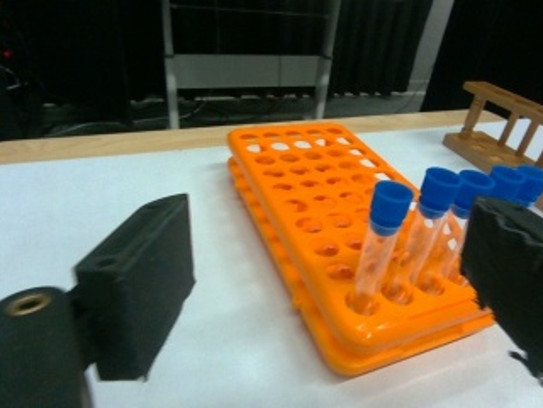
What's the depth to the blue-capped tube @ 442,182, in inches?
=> 6.2
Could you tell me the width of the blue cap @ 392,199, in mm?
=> 15
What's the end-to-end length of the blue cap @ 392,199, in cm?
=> 2.3
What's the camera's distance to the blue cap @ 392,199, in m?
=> 0.156
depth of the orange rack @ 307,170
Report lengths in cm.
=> 30.5
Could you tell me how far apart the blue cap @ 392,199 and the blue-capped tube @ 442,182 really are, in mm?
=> 23
